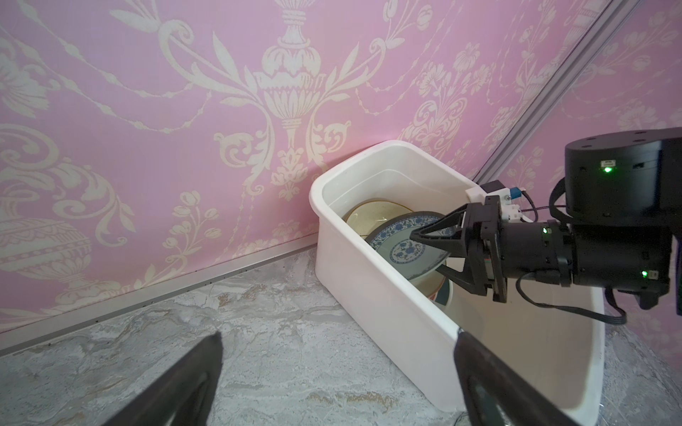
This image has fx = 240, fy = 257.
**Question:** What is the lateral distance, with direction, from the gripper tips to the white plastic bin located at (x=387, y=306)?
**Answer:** From here, 6.1 centimeters to the right.

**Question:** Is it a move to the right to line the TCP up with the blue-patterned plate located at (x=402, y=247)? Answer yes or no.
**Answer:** yes

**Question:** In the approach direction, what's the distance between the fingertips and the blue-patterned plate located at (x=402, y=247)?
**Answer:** 21.0 centimeters more.

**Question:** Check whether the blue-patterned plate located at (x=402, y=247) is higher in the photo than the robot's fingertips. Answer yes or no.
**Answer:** Yes.

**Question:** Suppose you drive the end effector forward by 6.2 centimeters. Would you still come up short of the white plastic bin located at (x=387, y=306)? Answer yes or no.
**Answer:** yes

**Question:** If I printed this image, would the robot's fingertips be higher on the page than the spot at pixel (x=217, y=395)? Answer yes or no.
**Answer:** Yes.

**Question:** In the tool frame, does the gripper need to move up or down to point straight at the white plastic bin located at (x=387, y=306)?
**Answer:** You'd move down.

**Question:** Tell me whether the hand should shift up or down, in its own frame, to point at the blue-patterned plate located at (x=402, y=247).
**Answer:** Move the gripper down.

